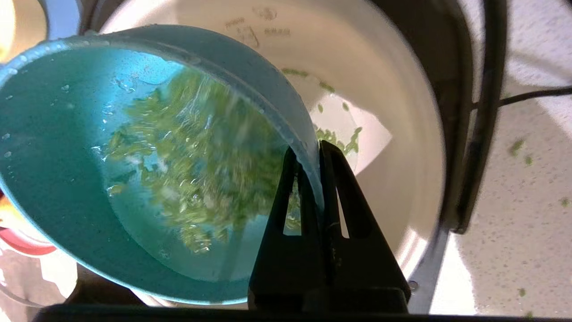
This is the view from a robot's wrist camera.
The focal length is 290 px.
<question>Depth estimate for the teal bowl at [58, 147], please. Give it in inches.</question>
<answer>Maybe 5.3in.</answer>
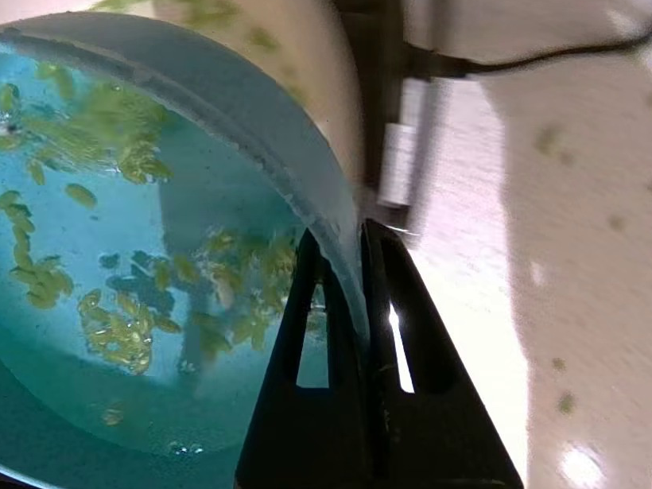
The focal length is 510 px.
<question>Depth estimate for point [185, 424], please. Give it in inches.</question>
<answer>Maybe 6.7in.</answer>
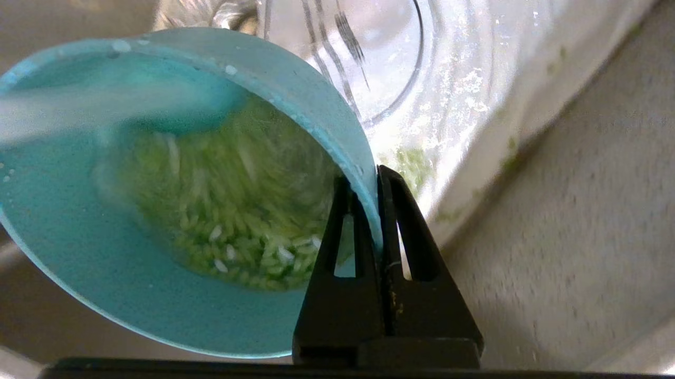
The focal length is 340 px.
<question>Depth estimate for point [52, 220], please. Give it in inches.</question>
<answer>Maybe 5.3in.</answer>
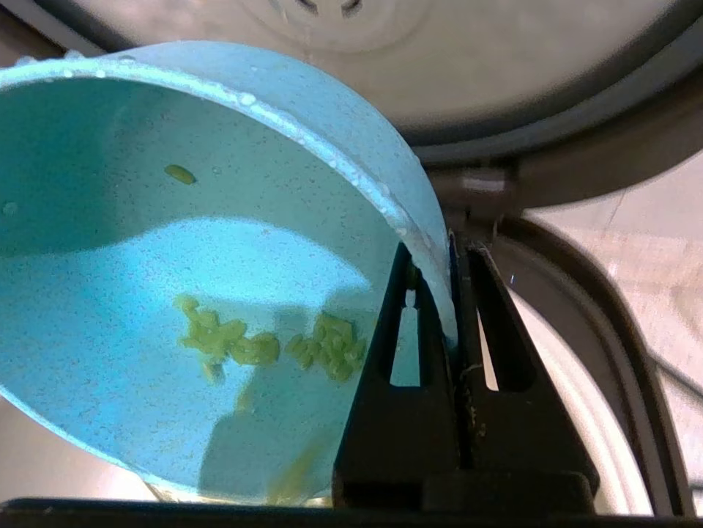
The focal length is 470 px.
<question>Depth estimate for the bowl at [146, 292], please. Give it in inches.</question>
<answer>Maybe 7.2in.</answer>
